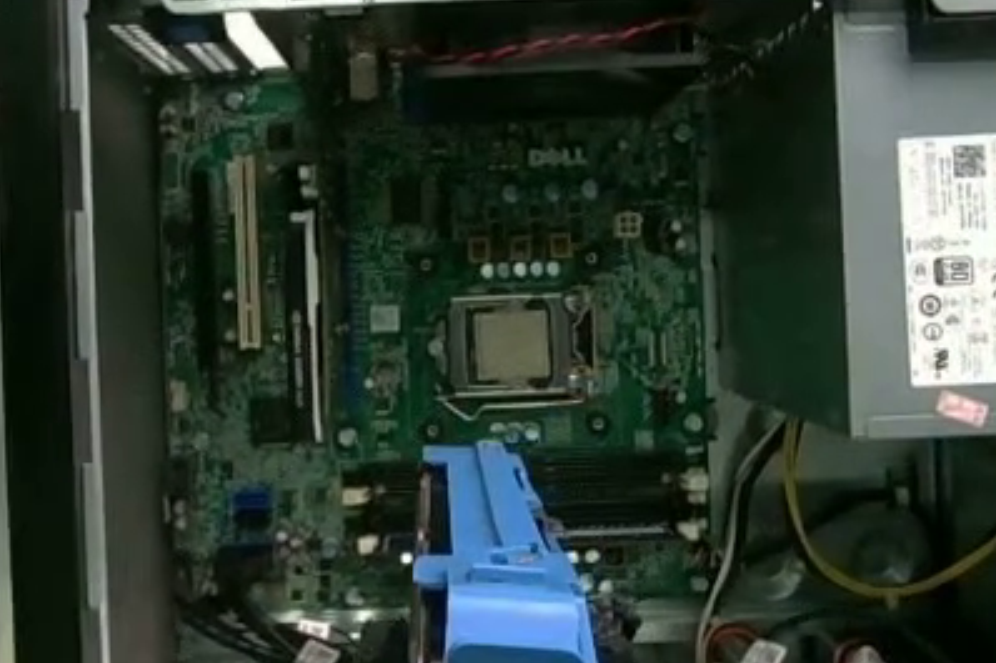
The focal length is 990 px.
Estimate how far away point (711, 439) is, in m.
0.454
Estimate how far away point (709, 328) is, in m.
0.452
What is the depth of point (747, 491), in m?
0.443
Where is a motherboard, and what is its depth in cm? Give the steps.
Location: (396, 276)
Endpoints: (168, 340), (703, 324)
Size in the image = sqrt((703 - 168)**2 + (340 - 324)**2) = 535 px
Real size ~ 24.2 cm
Depth = focal length * real size / size in the image = 990 * 24.2 / 535 = 44.8 cm
